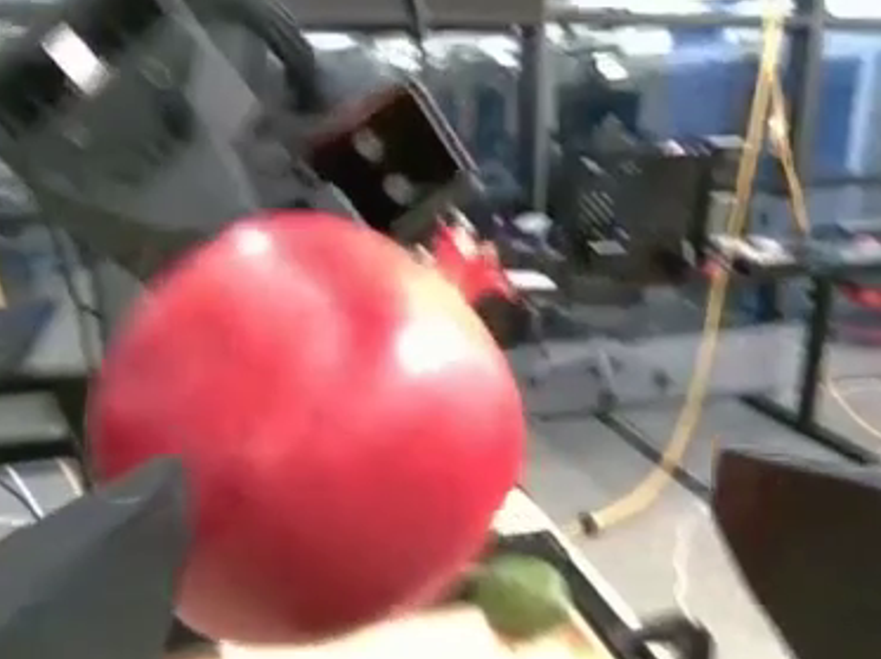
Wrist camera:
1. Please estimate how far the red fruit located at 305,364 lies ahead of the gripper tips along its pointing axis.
Approximately 0.038 m.
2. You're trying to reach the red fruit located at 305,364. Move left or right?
I'm going with left.
